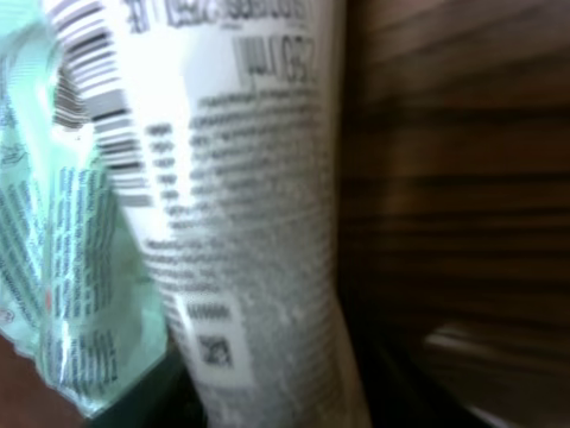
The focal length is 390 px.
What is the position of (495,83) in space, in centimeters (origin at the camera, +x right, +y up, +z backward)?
(3.8, 2.4, -6.9)

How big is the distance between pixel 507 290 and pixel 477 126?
3.4 cm

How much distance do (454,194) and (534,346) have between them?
35mm

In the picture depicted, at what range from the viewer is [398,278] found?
0.089m

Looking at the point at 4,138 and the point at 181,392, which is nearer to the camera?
the point at 181,392

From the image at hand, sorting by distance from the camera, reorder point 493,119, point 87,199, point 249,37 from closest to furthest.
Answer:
point 249,37
point 493,119
point 87,199

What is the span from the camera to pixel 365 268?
0.306ft

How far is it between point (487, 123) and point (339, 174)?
3.2cm

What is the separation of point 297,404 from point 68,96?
84mm

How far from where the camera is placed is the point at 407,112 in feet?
0.258

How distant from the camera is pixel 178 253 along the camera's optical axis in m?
0.054

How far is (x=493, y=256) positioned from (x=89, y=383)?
0.360 ft

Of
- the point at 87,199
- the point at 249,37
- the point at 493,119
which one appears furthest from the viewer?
the point at 87,199

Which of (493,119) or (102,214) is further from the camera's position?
(102,214)

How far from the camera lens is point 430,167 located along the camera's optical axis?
79mm

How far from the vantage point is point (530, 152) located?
6.9 cm

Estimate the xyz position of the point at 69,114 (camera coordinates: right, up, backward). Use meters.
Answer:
(-0.051, 0.023, -0.091)

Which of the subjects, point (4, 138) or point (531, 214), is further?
point (4, 138)

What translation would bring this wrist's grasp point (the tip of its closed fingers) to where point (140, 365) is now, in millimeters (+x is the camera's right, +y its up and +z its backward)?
(-43, -10, -18)

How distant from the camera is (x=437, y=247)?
3.25 inches

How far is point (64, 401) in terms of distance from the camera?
21.0cm

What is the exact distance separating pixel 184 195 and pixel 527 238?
0.064 meters

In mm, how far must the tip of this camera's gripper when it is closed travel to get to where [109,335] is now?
51

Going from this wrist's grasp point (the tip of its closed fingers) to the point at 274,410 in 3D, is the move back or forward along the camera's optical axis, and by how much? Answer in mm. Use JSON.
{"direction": "back", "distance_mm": 35}

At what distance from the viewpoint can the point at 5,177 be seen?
4.15 inches

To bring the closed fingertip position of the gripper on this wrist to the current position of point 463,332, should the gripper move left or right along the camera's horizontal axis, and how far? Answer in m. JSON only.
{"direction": "right", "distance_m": 0.039}

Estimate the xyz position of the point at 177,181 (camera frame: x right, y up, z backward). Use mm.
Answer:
(-14, 4, -51)
